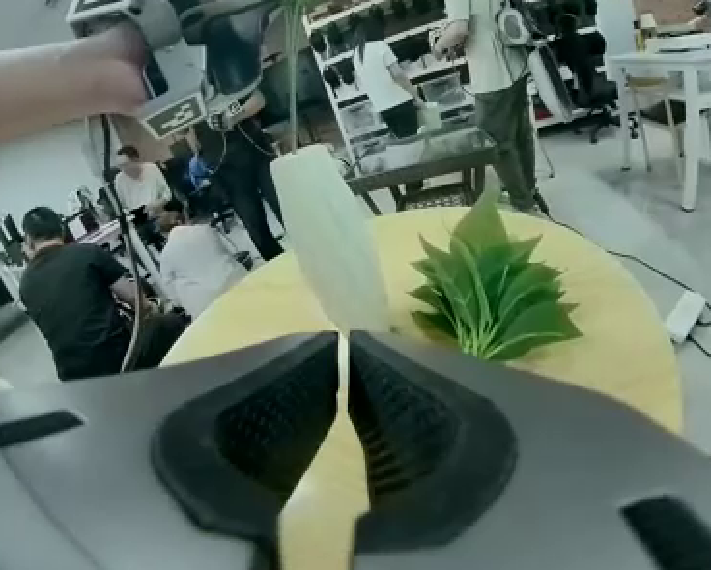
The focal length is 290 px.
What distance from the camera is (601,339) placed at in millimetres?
225

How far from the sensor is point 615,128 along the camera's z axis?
6.436 feet

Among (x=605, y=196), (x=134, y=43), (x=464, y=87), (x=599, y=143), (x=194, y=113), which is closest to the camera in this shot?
(x=134, y=43)

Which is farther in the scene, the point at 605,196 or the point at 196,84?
the point at 605,196

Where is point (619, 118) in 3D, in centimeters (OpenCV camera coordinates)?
(252.9, -135.0, 188.3)

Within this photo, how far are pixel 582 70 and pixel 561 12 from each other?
2.354ft

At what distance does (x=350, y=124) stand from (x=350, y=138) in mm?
152

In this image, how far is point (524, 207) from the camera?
1.541m

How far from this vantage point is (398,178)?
1027 mm

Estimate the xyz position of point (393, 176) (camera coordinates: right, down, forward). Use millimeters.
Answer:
(143, -396, 1028)

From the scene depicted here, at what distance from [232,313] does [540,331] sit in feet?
1.377

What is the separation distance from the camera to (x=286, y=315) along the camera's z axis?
1.367 ft

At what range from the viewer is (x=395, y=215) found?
0.558 metres

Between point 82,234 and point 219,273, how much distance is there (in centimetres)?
123.2

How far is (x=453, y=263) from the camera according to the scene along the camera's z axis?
21.3 centimetres

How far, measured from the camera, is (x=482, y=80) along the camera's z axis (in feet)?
3.738

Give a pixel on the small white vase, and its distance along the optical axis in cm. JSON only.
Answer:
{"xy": [331, 238], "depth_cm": 23.1}

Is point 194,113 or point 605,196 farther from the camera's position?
point 605,196
